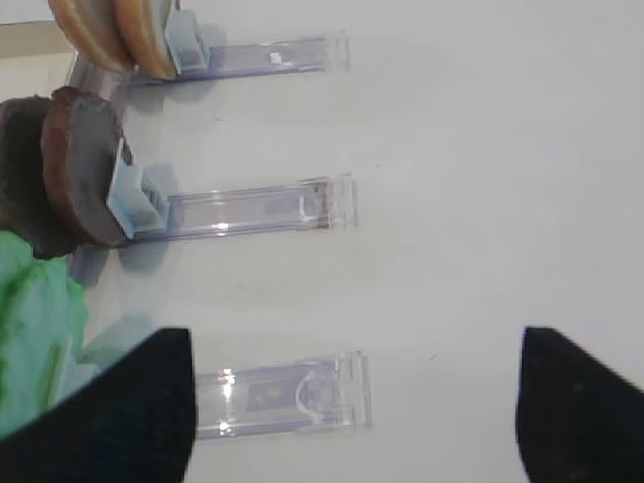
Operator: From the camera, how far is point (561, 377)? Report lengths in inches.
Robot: About 3.9 inches
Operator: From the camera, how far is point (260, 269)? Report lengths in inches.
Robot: About 14.8 inches
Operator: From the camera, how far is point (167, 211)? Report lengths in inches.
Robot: About 15.5 inches
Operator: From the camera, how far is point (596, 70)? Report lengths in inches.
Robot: About 17.6 inches
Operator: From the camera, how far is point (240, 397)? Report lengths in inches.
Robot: About 13.2 inches
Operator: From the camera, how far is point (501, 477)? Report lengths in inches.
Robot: About 11.8 inches
